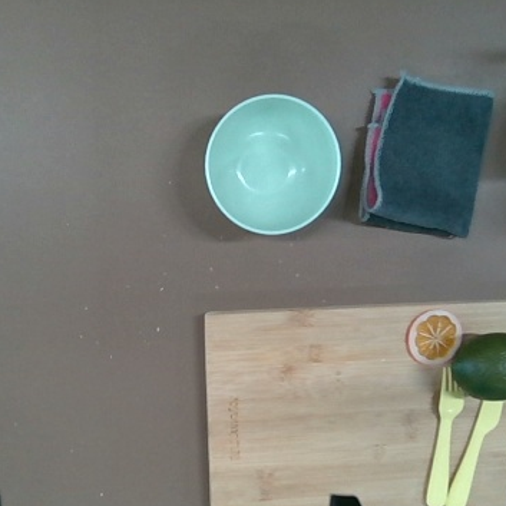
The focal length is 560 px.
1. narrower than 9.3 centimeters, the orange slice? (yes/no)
yes
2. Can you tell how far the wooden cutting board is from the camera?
56.9 centimeters
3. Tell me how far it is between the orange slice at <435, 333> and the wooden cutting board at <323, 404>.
13.4 centimeters
